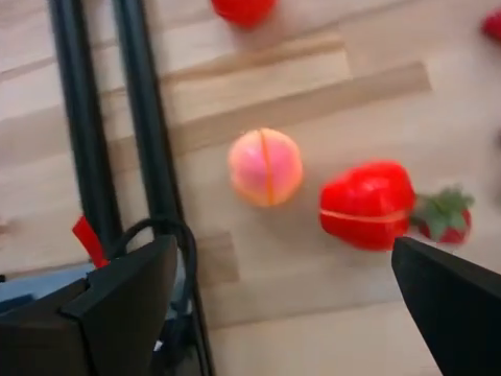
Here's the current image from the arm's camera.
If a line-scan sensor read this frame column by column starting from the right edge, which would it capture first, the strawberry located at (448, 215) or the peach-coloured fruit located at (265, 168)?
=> The strawberry.
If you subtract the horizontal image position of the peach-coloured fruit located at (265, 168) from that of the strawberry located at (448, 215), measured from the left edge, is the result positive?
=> Yes.
